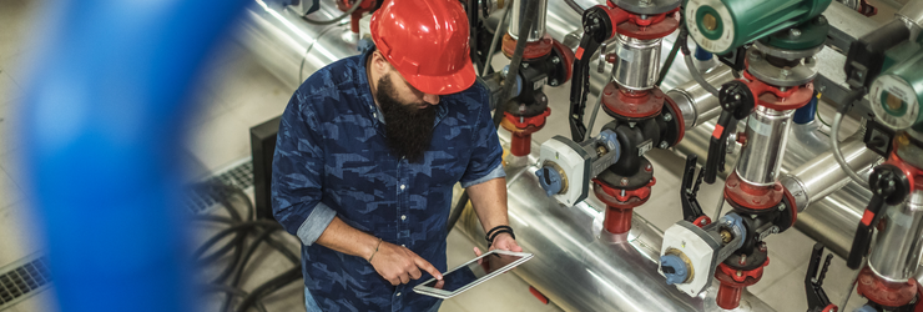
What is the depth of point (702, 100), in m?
2.727
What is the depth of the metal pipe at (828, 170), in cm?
250.4
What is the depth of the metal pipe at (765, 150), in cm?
226.4
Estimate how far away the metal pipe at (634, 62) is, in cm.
250.8
